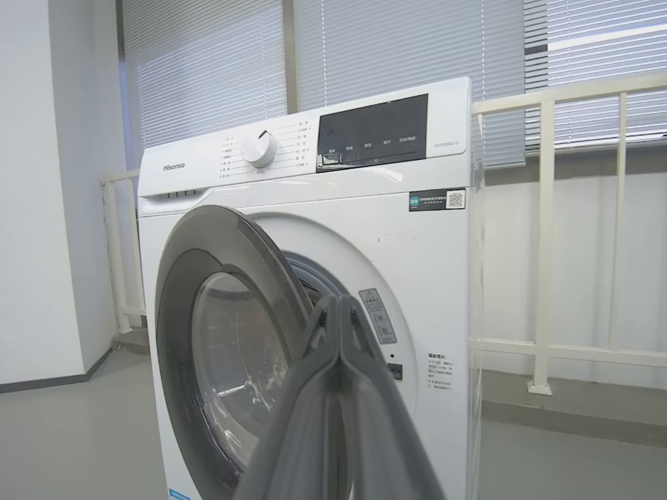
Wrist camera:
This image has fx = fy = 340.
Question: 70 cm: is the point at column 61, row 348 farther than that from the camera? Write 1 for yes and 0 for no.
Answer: 1

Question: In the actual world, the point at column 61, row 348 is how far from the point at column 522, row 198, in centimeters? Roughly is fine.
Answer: 199 cm

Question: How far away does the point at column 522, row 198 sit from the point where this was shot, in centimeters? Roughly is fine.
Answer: Depth: 109 cm.

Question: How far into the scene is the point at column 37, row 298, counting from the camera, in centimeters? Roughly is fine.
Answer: Somewhere near 148 cm.

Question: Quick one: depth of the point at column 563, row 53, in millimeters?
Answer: 998 mm from the camera.

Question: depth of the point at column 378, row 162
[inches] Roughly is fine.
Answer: The camera is 17 in from the point at column 378, row 162.

